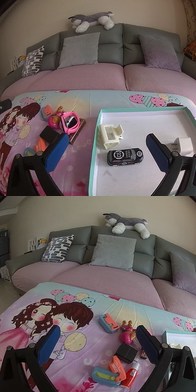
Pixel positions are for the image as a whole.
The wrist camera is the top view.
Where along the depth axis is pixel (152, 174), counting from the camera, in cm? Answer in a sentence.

Pixel (152, 174) lies at roughly 11 cm from the camera.

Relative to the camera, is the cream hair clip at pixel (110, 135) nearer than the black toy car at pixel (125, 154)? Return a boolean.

False

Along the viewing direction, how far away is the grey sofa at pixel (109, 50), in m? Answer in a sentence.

The grey sofa at pixel (109, 50) sits 0.85 m from the camera.

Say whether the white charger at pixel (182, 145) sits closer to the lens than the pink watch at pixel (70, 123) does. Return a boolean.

True

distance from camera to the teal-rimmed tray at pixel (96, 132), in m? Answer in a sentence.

Looking through the camera, the teal-rimmed tray at pixel (96, 132) is about 0.20 m away.

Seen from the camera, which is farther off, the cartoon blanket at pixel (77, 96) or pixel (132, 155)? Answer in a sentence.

Of the cartoon blanket at pixel (77, 96) and pixel (132, 155), the one sitting further away is the cartoon blanket at pixel (77, 96).

